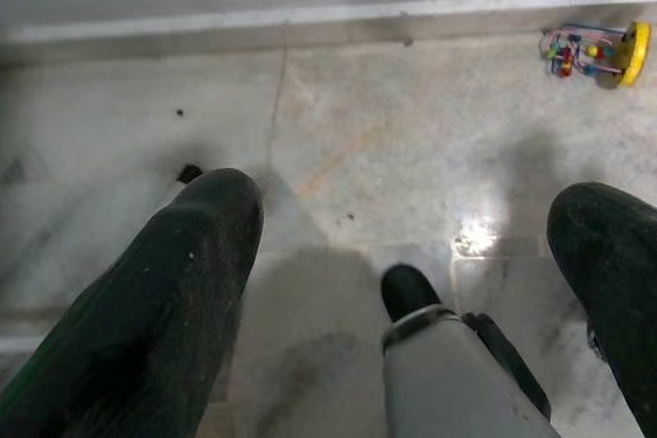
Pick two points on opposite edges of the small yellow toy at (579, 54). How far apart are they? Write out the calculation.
Physical size ≈ 13.3 cm
Endpoints: (542, 54), (645, 54)
Size in pixels = 645 - 542 = 103 px
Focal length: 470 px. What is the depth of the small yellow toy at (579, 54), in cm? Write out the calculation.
Depth = focal length * physical size / size in pixels = 470 * 13.3 / 103 = 60.7 cm
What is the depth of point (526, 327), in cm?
64.2
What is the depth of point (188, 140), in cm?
67.3
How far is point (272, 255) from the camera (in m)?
0.653
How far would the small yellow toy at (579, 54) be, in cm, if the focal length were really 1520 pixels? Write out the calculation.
Depth = focal length * physical size / size in pixels = 1520 * 13.3 / 103 = 196.3 cm
